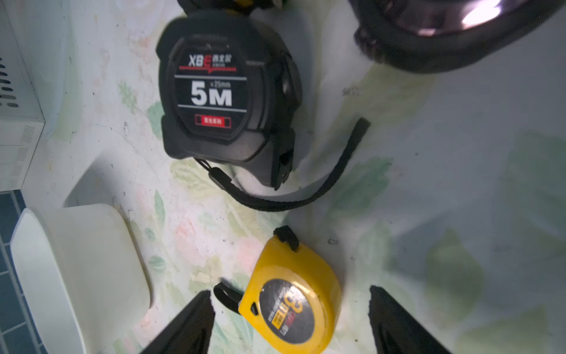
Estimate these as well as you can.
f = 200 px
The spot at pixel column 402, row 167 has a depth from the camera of 96mm.
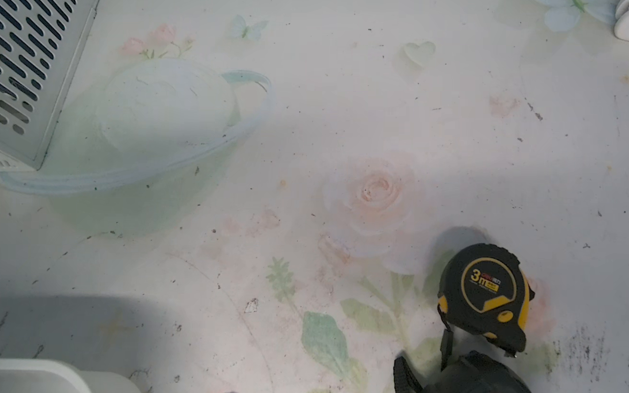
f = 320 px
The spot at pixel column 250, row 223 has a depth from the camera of 301mm.
